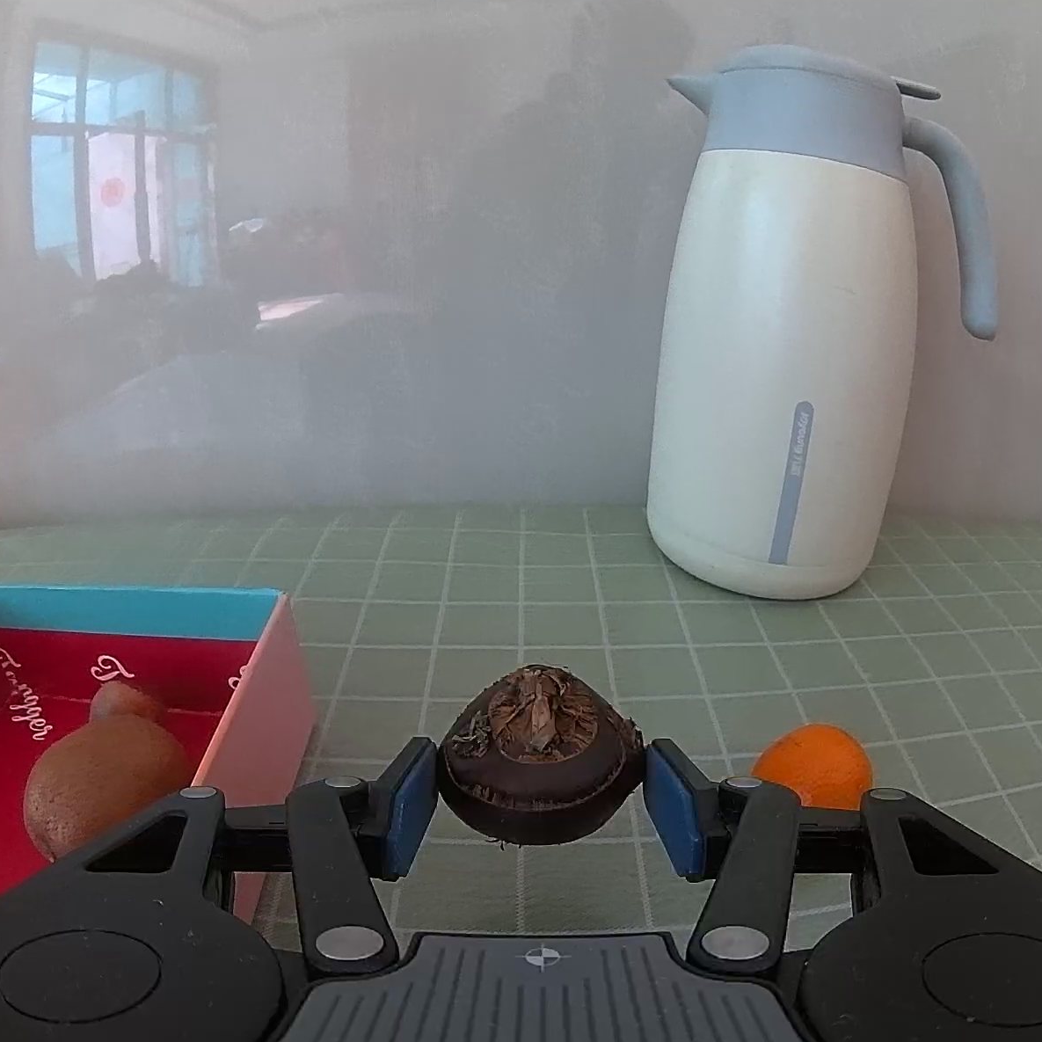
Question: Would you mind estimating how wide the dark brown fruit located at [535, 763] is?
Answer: about 3.9cm

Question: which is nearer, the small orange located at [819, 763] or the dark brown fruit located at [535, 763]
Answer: the dark brown fruit

